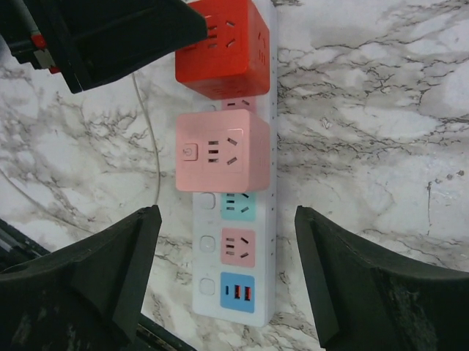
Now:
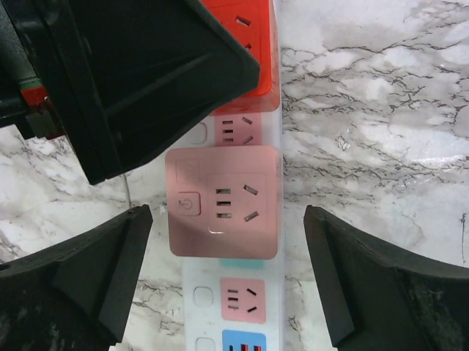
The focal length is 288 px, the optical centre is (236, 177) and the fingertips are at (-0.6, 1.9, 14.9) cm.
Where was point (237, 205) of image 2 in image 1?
[222, 153]
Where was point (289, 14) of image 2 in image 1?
[286, 22]
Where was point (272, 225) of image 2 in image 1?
[246, 167]
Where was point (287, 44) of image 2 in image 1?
[283, 45]
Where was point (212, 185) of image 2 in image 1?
[206, 138]
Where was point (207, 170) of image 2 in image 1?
[203, 128]
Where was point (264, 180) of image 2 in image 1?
[241, 134]
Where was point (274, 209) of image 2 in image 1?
[248, 156]
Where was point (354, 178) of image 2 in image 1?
[335, 152]
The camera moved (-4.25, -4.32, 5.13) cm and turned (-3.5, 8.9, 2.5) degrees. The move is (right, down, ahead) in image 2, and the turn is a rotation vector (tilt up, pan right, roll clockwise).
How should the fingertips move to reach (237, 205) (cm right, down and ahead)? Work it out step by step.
In image 1: (222, 153)
Lens distortion: small
Without the rotation = (222, 153) rotated by (3.5, -8.9, -2.5) degrees = (175, 136)
Shift in y = 136 - 205 = -69 px
Pixels from centre = 136 - 177 = -41 px
Depth = (focal length × move down - pixels from centre × move ahead) / shift = (288 × (-4.32) - (-41) × 5.13) / (-69) = (-1244.16 - (-210.33)) / (-69) = -1033.83 / (-69) = 15.0 cm
Right of the camera = (x - centre x) × depth / focal length = (237 - 236) × 15.0 / 288 = 0.1 cm
Down from the camera = (y - centre y) × depth / focal length = (205 - 177) × 15.0 / 288 = 1.5 cm
From the fingertips = (right, down, depth) - fingertips = (0.1, 1.5, 15.0) - (-0.6, 1.9, 14.9) = (0.7, -0.4, 0.1) cm
If I closed now, would that point be between the fingertips? yes
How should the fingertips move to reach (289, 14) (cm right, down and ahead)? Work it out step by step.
In image 1: (286, 22)
Lens distortion: small
Without the rotation = (286, 22) rotated by (3.5, -8.9, -2.5) degrees = (234, 0)
Shift in x = 234 - 289 = -55 px
Pixels from centre = 234 - 236 = -2 px
Depth = (focal length × move right - pixels from centre × move ahead) / shift = (288 × (-4.25) - (-2) × 5.13) / (-55) = (-1224 - (-10.26)) / (-55) = -1213.74 / (-55) = 22.1 cm
Right of the camera ≈ 4.1 cm
Down from the camera ≈ -12.7 cm
From the fingertips = (right, down, depth) - fingertips = (4.1, -12.7, 22.1) - (-0.6, 1.9, 14.9) = (4.7, -14.6, 7.2) cm
If I closed now, would that point be between the fingertips? no
